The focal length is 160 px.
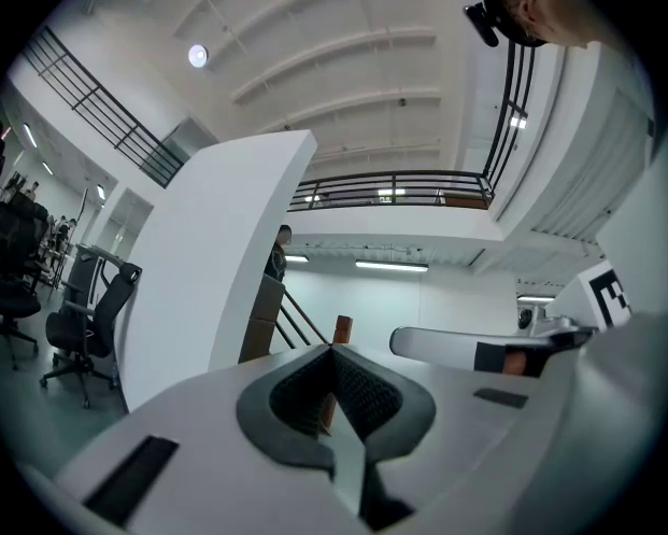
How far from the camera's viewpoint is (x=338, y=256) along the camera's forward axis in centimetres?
345.1

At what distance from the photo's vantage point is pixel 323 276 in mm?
3435

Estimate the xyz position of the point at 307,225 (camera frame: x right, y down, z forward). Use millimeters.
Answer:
(-413, -649, 2435)

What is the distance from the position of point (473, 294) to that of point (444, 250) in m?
1.011

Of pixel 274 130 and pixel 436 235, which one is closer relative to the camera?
pixel 436 235

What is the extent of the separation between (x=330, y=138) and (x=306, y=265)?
4167 millimetres

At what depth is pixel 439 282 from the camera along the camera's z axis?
2.640 meters

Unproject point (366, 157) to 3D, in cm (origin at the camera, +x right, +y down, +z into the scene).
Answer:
(107.6, -360.2, 469.0)

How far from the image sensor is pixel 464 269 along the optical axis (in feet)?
8.400

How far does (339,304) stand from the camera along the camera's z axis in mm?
3076

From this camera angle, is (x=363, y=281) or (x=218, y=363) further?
(x=363, y=281)

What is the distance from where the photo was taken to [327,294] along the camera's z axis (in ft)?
10.603

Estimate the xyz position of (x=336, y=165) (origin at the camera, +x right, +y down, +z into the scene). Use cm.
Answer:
(9.2, -362.8, 519.4)

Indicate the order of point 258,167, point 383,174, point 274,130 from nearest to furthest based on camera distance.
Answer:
point 258,167
point 383,174
point 274,130

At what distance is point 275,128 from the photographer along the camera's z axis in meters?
4.141

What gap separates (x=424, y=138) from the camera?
3635mm

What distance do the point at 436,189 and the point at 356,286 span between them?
2.228 meters

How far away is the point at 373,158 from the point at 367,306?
4674 mm

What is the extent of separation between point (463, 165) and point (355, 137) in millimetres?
3153

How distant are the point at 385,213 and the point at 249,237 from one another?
1.941m

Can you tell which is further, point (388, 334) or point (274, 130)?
point (274, 130)

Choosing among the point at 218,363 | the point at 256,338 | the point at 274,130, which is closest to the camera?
the point at 218,363

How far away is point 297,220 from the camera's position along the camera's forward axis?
2562 mm
